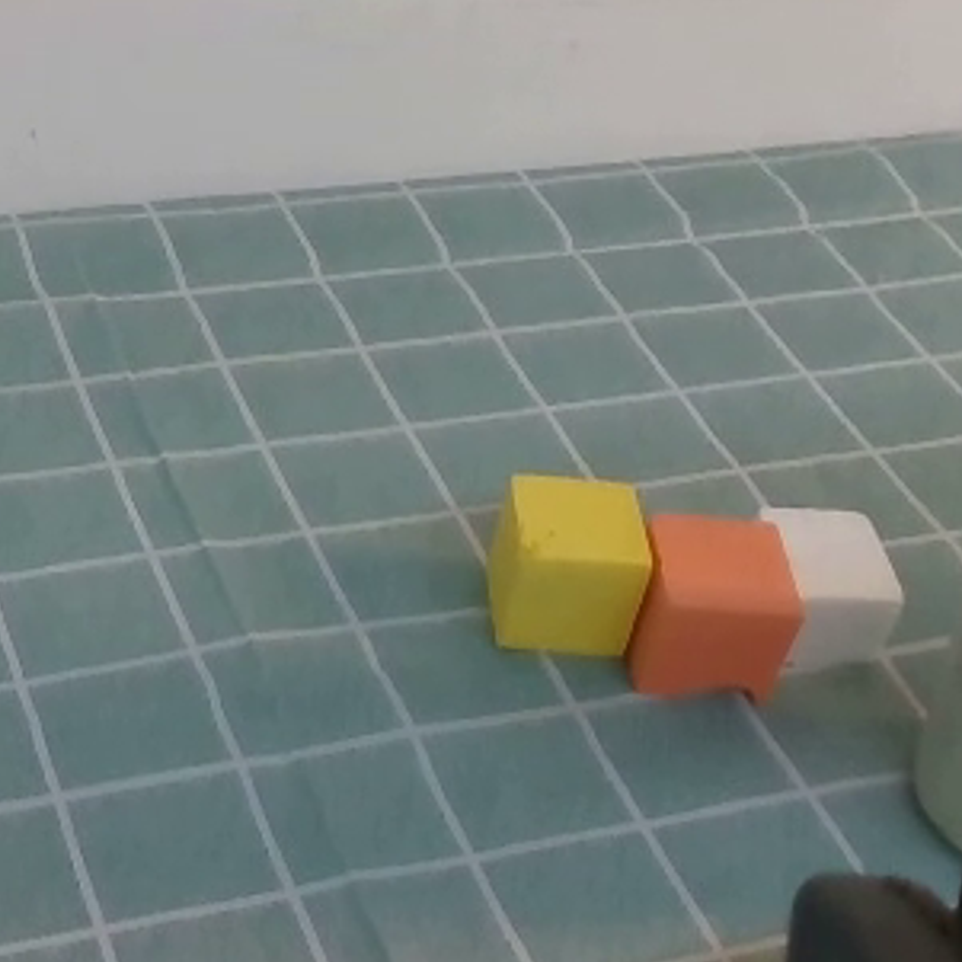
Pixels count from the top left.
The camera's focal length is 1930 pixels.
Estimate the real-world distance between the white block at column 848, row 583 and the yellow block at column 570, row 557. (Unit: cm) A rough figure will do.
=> ~8 cm
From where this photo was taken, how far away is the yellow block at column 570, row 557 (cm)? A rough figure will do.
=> ~52 cm
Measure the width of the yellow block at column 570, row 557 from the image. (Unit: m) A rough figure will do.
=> ~0.04 m
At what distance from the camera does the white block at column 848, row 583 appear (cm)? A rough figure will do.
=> ~53 cm
